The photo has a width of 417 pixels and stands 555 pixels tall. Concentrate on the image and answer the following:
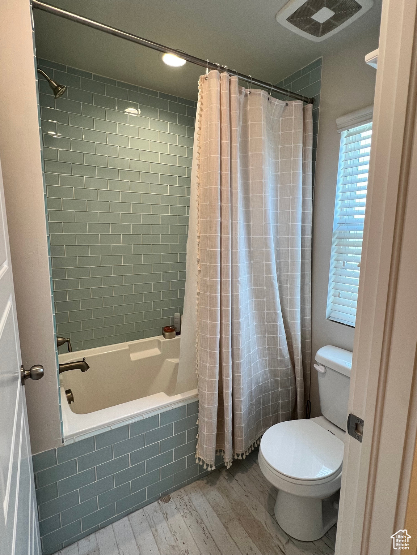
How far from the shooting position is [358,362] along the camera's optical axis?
639 mm

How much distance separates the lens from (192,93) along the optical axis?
7.49 ft

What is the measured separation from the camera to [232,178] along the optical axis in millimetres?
1554

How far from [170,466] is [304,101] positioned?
2323 mm

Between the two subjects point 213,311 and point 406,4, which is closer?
point 406,4

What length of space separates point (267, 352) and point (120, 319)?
3.79ft

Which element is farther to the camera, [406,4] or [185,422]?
[185,422]

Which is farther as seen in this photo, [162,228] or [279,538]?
[162,228]

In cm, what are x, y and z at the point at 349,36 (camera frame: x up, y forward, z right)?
(132, 162, 77)

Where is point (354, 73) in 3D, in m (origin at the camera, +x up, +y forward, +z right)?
(1.15, 1.68, 0.82)

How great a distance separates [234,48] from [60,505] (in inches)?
101

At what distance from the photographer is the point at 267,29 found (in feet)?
5.15

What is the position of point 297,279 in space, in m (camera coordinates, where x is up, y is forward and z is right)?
(-0.01, 1.87, 0.55)

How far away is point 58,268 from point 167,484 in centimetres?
151

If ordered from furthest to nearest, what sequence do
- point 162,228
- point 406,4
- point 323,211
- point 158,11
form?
point 162,228
point 323,211
point 158,11
point 406,4

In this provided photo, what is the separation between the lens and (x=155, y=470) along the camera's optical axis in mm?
1616

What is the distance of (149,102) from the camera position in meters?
2.21

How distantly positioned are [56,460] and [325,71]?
255 cm

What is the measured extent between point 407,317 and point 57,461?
59.0 inches

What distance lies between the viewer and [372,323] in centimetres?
60

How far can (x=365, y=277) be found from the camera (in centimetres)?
61

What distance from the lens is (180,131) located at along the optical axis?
7.79ft

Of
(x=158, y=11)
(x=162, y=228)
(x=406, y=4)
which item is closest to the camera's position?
(x=406, y=4)
